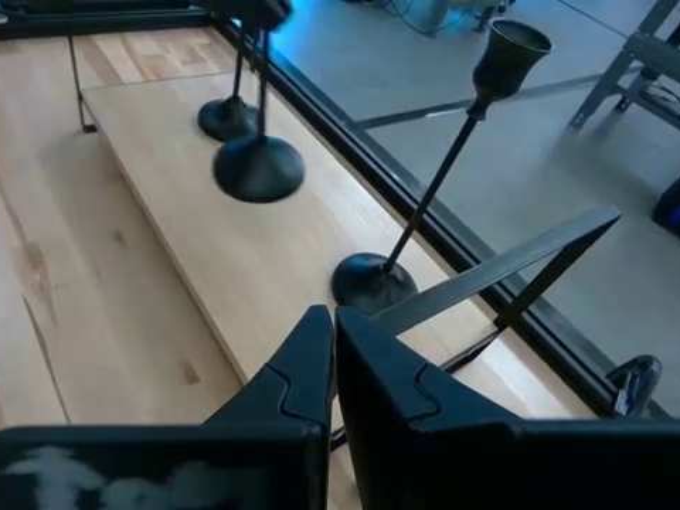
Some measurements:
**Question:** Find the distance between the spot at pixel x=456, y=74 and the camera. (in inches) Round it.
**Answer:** 115 inches or so.

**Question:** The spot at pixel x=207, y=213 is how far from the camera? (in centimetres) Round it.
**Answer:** About 37 centimetres from the camera.

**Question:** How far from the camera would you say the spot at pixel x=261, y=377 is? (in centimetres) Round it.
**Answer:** The camera is 7 centimetres from the spot at pixel x=261, y=377.

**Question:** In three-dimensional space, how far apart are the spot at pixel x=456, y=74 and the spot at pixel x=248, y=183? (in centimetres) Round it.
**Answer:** Looks like 286 centimetres.

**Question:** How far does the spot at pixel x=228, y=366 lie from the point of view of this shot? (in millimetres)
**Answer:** Its depth is about 338 millimetres.

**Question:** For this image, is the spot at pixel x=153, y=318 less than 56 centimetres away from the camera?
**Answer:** Yes

